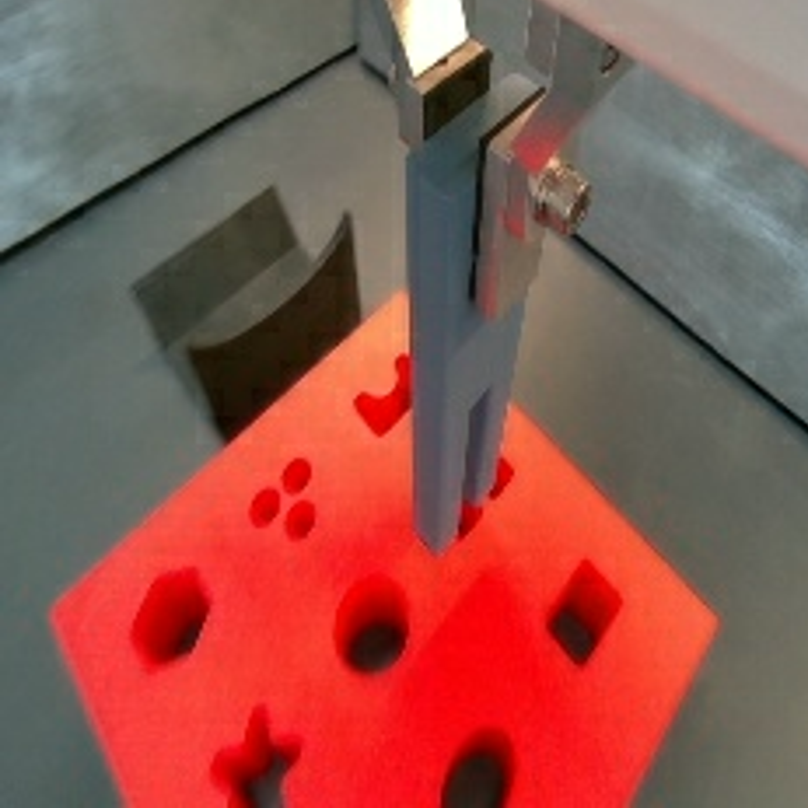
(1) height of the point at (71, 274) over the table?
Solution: About 0.0 cm.
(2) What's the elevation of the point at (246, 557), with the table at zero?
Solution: About 4.9 cm.
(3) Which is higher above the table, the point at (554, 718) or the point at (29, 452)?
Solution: The point at (554, 718).
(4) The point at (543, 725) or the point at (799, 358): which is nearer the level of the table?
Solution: The point at (799, 358).
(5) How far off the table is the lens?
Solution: About 31.1 cm.
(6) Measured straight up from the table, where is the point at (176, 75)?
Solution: About 3.8 cm.
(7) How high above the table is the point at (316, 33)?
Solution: About 2.3 cm.
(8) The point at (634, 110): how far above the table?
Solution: About 6.5 cm.
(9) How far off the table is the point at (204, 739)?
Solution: About 4.9 cm.
